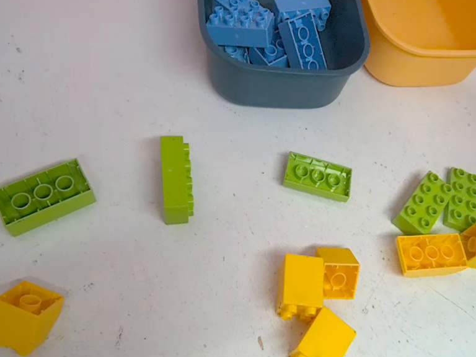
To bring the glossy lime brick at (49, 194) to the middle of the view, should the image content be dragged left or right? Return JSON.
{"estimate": "right"}
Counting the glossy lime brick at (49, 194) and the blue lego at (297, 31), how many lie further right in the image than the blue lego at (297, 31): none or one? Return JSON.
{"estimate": "none"}
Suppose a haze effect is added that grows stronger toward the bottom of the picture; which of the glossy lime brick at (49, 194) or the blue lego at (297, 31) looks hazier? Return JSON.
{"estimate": "the glossy lime brick"}
